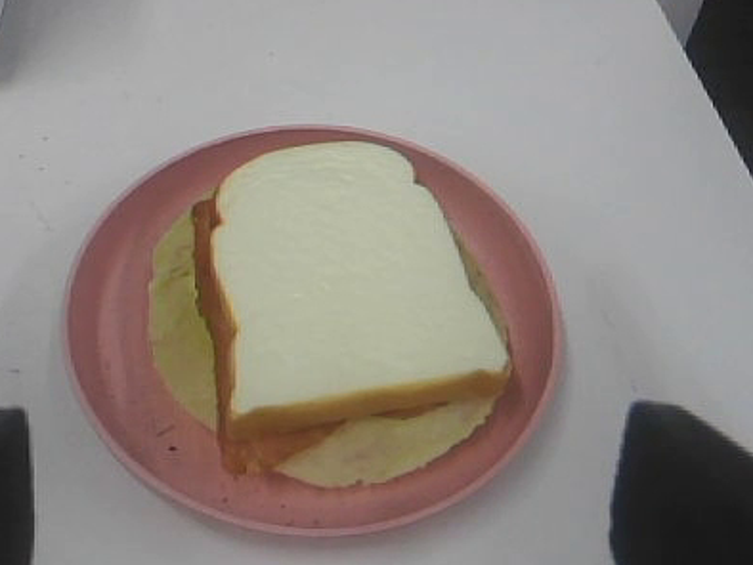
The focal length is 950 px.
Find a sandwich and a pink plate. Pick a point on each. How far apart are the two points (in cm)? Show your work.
Sandwich: pixel (344, 292), depth ≈ 37.4 cm
Pink plate: pixel (106, 359), depth ≈ 39.7 cm
Gap in the image plane ≈ 10.3 cm
Depth gap = 39.7 − 37.4 = 2.3 cm
Distance = √(gap in the image plane² + depth gap²) = √(10.3² + 2.3²) = 10.6 cm
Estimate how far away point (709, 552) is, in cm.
9.7
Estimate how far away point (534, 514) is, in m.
0.37
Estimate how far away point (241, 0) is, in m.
0.58
